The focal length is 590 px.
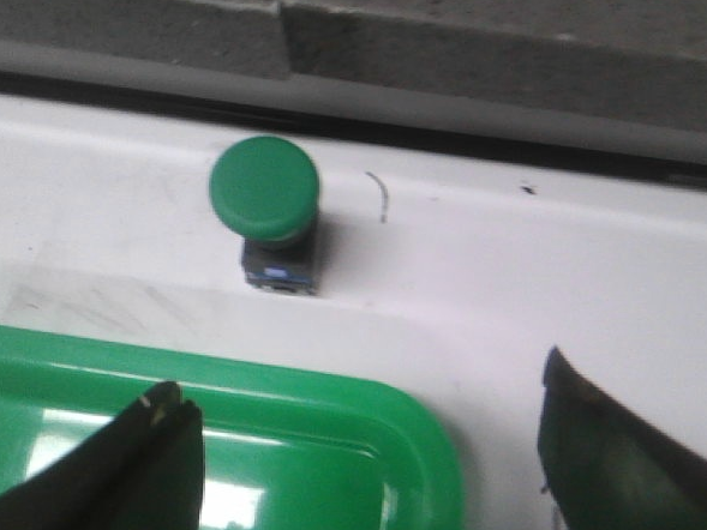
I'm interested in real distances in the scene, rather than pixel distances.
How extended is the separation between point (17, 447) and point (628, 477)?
234 mm

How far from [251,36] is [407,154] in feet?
0.33

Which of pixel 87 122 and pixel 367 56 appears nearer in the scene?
pixel 367 56

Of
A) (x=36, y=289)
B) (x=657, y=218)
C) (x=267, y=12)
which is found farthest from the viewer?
(x=657, y=218)

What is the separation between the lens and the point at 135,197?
277mm

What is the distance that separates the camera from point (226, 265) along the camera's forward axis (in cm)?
26.4

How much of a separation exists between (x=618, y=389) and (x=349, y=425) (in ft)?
0.39

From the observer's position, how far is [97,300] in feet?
0.84

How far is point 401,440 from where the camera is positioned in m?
0.22

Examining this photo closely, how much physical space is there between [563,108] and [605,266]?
78 millimetres

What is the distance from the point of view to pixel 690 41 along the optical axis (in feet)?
0.68

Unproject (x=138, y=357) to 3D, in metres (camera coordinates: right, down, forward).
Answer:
(-0.079, 0.034, 0.218)

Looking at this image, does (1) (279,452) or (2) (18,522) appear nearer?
(2) (18,522)

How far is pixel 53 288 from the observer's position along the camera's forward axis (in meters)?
0.26

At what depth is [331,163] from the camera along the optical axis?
0.29 meters

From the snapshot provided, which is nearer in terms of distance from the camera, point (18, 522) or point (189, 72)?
point (18, 522)

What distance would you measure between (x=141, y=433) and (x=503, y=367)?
192 millimetres

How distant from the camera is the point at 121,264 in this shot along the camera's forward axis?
10.35 inches

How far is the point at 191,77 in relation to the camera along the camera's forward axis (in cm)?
27.5

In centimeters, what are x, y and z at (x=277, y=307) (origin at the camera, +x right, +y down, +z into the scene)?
(-3.3, 1.9, 25.7)

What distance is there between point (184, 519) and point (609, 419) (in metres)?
0.07

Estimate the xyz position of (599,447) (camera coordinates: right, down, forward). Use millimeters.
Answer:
(37, 28, 90)

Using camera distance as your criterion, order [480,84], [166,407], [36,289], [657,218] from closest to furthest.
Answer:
[166,407], [480,84], [36,289], [657,218]
